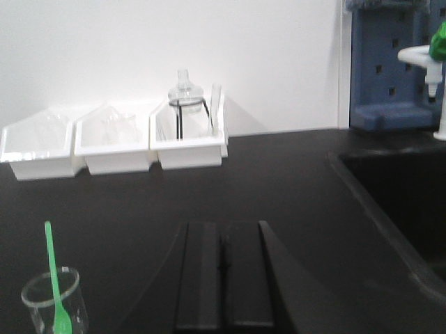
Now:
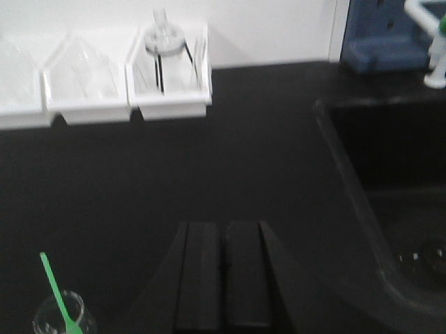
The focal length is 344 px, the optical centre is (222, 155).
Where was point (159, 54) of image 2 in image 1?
[180, 105]
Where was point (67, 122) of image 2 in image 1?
[91, 172]
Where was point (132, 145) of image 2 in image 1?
[148, 185]
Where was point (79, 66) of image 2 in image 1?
[108, 123]
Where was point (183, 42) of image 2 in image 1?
[202, 99]
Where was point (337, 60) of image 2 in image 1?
[346, 127]
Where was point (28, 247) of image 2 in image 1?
[31, 260]
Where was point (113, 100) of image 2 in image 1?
[135, 145]
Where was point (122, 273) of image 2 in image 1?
[125, 279]
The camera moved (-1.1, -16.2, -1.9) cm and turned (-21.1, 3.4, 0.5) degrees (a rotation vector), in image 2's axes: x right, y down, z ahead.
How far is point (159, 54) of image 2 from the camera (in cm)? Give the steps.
Match in image 1: (180, 105)
Lens distortion: small
With the camera's turn undone = (180, 105) rotated by (21.1, -3.4, -0.5) degrees = (151, -39)
Disparity in y = -39 − 54 = -93 px
Pixels from centre = -39 − 155 = -194 px
Depth = (focal length × move down − pixels from centre × move ahead) / disparity = (344 × (-16.2) − (-194) × (-1.9)) / (-93) = (-5572.8 − 368.6) / (-93) = -5941.4 / (-93) = 63.9 cm
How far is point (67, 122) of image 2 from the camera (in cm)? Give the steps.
Match in image 1: (91, 172)
Lens distortion: small
With the camera's turn undone = (91, 172) rotated by (21.1, -3.4, -0.5) degrees = (59, 41)
Disparity in y = 41 − 122 = -81 px
Pixels from centre = 41 − 155 = -114 px
Depth = (focal length × move down − pixels from centre × move ahead) / disparity = (344 × (-16.2) − (-114) × (-1.9)) / (-81) = (-5572.8 − 216.6) / (-81) = -5789.4 / (-81) = 71.5 cm
